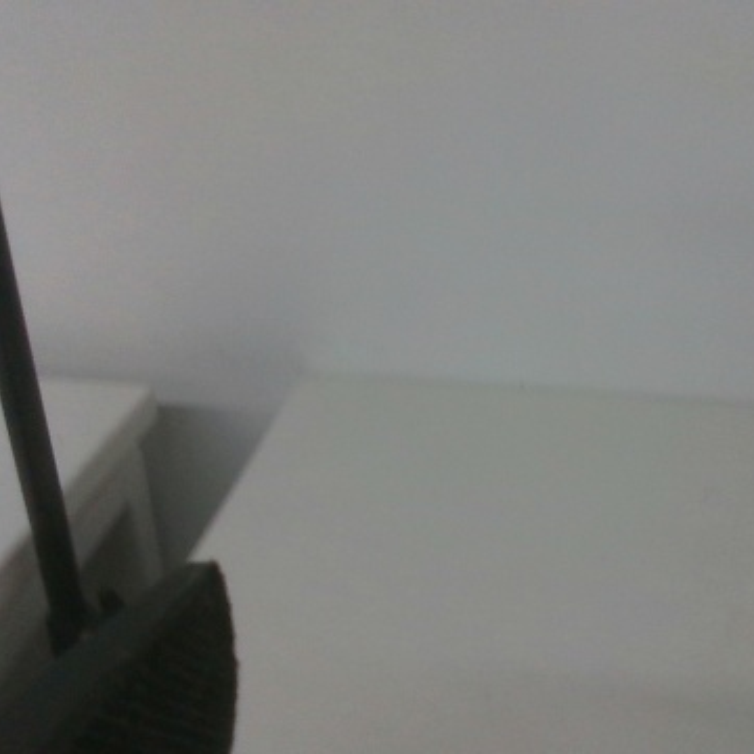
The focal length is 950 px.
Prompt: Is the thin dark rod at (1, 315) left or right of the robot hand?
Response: Confirmed: left.

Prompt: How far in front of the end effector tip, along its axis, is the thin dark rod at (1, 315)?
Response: 331 mm more.

